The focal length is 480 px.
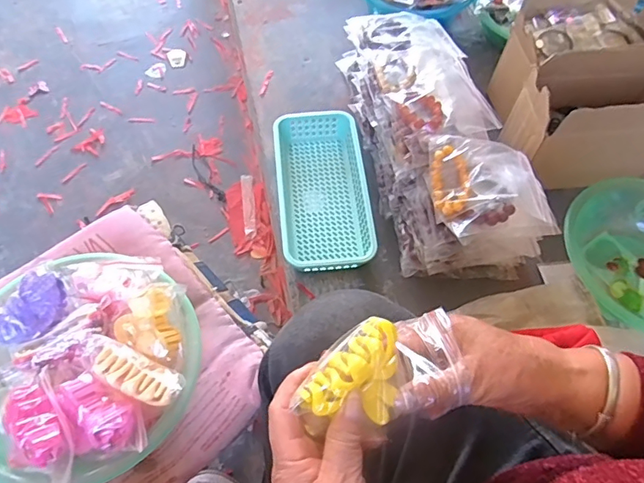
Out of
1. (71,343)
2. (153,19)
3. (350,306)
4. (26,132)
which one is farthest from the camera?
(153,19)

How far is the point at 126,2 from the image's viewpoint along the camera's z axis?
1249mm

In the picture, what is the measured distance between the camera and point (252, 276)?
0.886 m

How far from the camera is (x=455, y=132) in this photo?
62.8 cm

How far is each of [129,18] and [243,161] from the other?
551mm

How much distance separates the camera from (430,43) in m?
0.749

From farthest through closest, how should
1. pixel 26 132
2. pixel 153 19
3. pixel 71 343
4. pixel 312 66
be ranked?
pixel 153 19 → pixel 26 132 → pixel 312 66 → pixel 71 343

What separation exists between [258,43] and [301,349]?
68.5 cm

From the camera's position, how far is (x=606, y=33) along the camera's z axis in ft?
2.279

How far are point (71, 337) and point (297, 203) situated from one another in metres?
0.372

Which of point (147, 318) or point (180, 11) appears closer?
point (147, 318)

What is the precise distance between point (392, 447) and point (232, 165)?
28.70 inches

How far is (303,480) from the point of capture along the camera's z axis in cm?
29.9

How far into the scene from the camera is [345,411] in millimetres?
316

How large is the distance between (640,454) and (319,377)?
0.206 meters

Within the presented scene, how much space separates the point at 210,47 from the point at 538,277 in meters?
0.918

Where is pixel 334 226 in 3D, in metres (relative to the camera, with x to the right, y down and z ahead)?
(0.019, -0.023, 0.732)

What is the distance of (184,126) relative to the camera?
105.5cm

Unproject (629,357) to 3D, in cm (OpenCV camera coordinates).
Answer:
(20.7, 7.8, 32.4)

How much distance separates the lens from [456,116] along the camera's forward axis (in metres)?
0.645

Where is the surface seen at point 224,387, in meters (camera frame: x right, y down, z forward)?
(-0.105, 0.157, 0.515)

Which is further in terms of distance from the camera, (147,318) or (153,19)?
(153,19)

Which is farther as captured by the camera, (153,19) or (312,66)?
(153,19)
